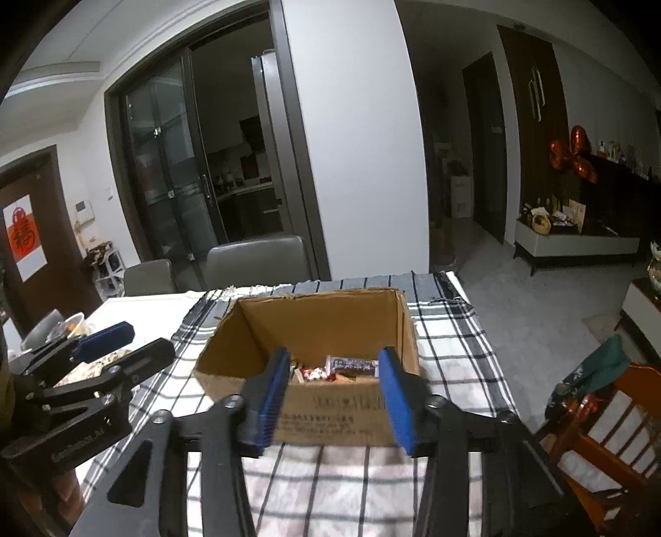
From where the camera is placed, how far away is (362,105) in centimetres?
101.9

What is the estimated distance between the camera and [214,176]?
328.4cm

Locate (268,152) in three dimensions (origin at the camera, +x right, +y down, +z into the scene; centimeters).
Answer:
(-42.1, -84.4, 143.0)

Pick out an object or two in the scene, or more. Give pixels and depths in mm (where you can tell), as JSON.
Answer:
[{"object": "checked cloth", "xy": [455, 339], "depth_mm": 413}, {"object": "open cardboard box", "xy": [331, 417], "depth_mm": 232}, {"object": "wooden chair", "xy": [612, 434]}]

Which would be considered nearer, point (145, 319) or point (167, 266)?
point (145, 319)

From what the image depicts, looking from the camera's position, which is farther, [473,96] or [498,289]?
[473,96]

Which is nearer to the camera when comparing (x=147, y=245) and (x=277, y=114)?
(x=277, y=114)

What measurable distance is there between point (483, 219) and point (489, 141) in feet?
3.236

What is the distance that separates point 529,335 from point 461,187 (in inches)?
91.67

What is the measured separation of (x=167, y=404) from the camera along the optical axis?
361 millimetres

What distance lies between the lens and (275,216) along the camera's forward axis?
333.0 cm

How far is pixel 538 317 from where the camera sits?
1307 mm

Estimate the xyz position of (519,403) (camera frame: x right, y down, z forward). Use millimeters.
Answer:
(893, 571, 886)

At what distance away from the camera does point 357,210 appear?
1.313 metres

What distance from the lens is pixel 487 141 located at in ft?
6.993

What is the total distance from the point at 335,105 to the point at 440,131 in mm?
2511

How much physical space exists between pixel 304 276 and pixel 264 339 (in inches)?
13.67

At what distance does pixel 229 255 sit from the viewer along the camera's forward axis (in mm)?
757
